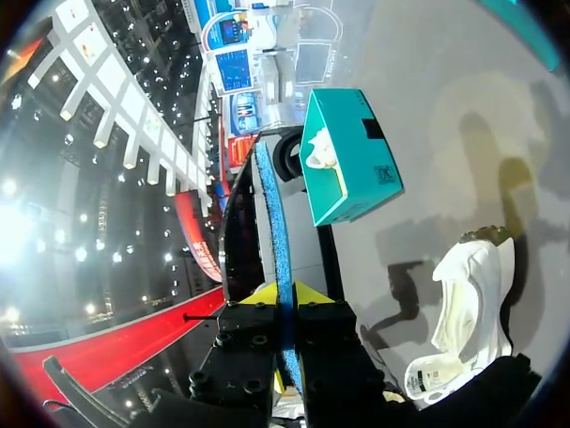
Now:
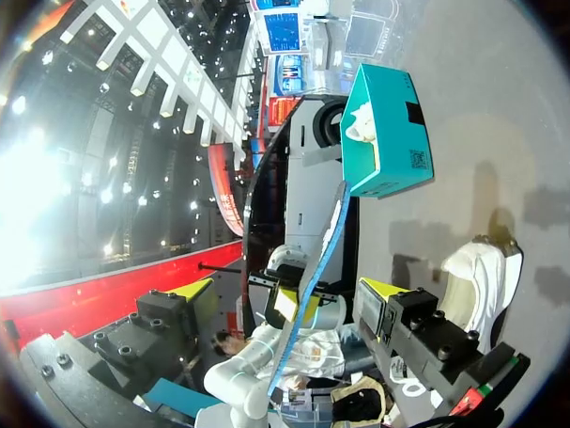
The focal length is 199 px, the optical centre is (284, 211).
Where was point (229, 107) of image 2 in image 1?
[190, 153]
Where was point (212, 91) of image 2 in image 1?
[172, 139]
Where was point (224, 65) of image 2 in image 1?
[181, 110]
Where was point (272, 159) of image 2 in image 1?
[238, 200]
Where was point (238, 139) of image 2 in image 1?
[202, 185]
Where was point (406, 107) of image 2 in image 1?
[363, 124]
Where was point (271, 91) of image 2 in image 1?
[229, 132]
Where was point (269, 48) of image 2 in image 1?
[223, 88]
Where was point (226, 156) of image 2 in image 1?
[193, 203]
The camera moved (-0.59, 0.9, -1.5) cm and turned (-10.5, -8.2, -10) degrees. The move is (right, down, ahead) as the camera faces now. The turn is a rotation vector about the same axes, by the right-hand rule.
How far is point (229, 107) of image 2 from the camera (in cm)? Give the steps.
Match in image 1: (190, 153)
Lens distortion: too large to triangulate
Depth by eye ≈ 720.1 cm
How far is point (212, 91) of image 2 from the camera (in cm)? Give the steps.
Match in image 1: (172, 139)
Lens distortion: too large to triangulate
Depth by eye ≈ 668.7 cm
